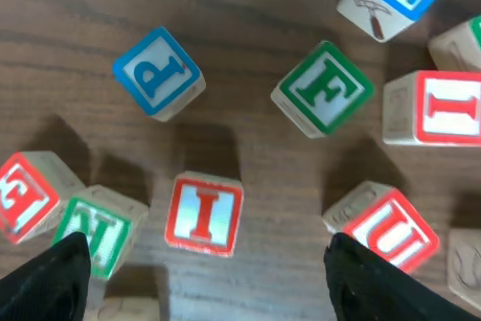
Can the hand, opened 10 mm, get around the blue block at (156,71)? Return a boolean.
Answer: false
i need the depth for the blue block at (156,71)
A rough figure will do.
Answer: It's about 147 mm away.
